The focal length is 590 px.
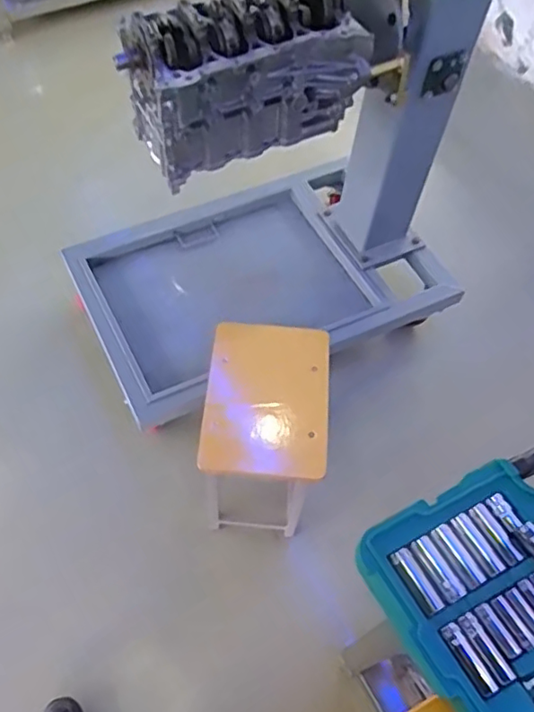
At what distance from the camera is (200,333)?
1.559m

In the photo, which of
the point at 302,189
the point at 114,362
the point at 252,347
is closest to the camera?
the point at 252,347

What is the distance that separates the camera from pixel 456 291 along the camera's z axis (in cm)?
162.9

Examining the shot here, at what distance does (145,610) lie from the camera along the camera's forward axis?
1.333m

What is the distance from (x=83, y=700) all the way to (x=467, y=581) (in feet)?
3.502

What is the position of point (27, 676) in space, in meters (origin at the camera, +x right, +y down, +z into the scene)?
(-0.547, 0.732, 1.257)

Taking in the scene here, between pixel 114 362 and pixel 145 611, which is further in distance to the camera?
pixel 114 362

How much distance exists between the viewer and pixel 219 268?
5.494 ft

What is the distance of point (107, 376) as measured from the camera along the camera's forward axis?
6.996ft

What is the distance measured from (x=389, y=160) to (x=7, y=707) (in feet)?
4.989

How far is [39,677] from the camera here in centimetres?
125.9

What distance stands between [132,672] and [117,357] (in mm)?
768

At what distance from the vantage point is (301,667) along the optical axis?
127.4 centimetres

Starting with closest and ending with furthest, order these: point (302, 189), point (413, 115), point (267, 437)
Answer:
point (267, 437) → point (413, 115) → point (302, 189)

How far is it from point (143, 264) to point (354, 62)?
0.769 m

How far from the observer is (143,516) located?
54.52 inches

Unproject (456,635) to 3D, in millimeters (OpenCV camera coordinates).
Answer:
(174, 257, 537)

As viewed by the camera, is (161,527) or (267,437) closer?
(267,437)

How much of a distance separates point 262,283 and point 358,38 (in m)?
0.673

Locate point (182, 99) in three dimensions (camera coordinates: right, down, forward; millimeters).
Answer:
(-147, -437, 1053)

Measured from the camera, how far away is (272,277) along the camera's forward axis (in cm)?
165.9

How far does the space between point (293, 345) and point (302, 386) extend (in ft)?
0.305
